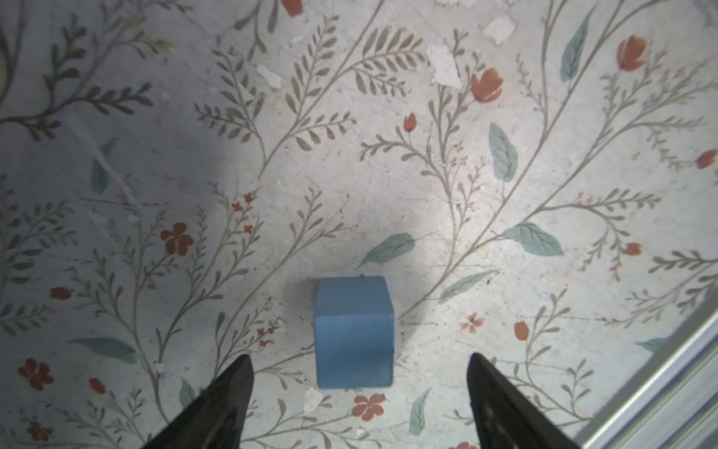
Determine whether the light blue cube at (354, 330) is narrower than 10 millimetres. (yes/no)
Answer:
No.
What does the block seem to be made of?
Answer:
It looks like smooth plastic or painted wood, but it's too blurry to be sure.
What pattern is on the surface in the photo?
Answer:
leafy stems and small flowers
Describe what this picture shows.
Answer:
A blue block sits on a pale surface with a floral pattern, with the dark tips of a gripper on either side at the bottom of the view.
